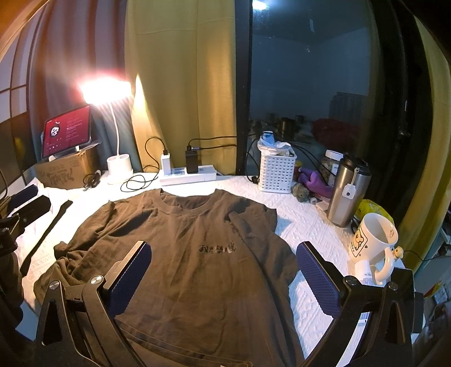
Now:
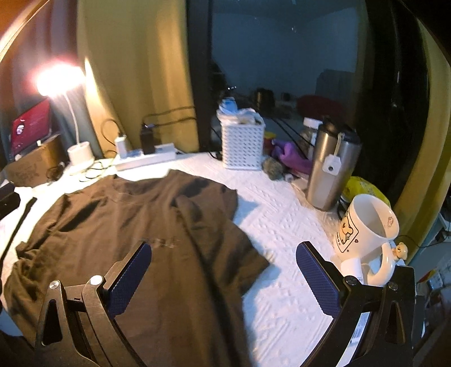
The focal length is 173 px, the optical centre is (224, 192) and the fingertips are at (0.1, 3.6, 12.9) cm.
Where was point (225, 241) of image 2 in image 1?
[271, 248]
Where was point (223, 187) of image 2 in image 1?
[264, 206]
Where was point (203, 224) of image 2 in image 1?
[253, 235]
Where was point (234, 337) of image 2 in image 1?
[285, 317]
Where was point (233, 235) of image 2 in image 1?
[277, 243]
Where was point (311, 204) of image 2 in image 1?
[332, 222]
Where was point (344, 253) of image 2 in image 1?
[357, 257]
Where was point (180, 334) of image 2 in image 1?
[243, 319]
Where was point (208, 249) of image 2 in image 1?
[259, 253]
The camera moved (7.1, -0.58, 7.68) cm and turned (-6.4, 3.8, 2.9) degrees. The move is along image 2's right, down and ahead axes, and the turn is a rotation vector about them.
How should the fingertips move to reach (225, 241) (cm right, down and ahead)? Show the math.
In image 1: (271, 248)
Lens distortion: too large to triangulate
Estimated depth ≈ 24.5 cm
Right of the camera ≈ 0.1 cm
Down from the camera ≈ 7.2 cm
From the fingertips = (right, down, depth) − fingertips = (0.1, 7.2, 24.5) − (0.1, 3.6, 12.9) = (0.0, 3.6, 11.6) cm
If I closed now, would that point be between the fingertips? no
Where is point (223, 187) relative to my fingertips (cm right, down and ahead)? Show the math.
In image 1: (264, 206)
Lens distortion: small
Corrected for the turn = (264, 206) rotated by (6.4, -3.8, -2.9) degrees = (252, 185)
Shift in x = 252 − 223 = 29 px
Pixels from centre = 252 − 224 = 28 px
Depth = (focal length × move right − pixels from centre × move ahead) ÷ shift = (173 × 7.1 − 28 × 7.68) ÷ 29 = (1228.3 − 215.04) ÷ 29 = 1013.26 ÷ 29 = 34.9 cm
Right of the camera = (x − centre x) × depth ÷ focal length = (223 − 224) × 34.9 ÷ 173 = -0.2 cm
Down from the camera = (y − centre y) × depth ÷ focal length = (187 − 192) × 34.9 ÷ 173 = -1.0 cm
From the fingertips = (right, down, depth) − fingertips = (-0.2, -1.0, 34.9) − (0.1, 3.6, 12.9) = (-0.3, -4.6, 22.0) cm
If I closed now, would that point be between the fingertips? no
